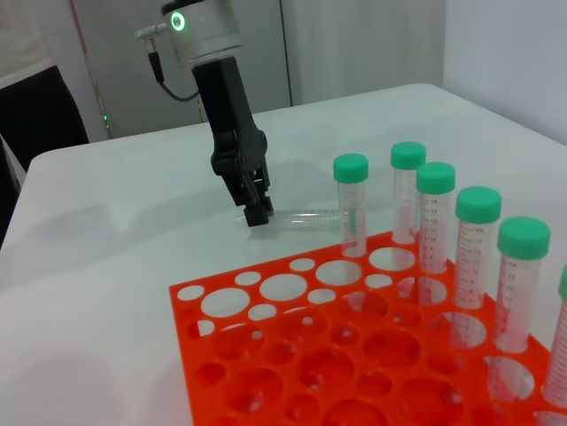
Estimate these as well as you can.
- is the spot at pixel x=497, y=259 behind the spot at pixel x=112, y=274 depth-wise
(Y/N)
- N
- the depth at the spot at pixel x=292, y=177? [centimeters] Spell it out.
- Sixty-one centimetres
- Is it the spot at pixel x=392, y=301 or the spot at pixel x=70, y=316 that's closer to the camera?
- The spot at pixel x=392, y=301
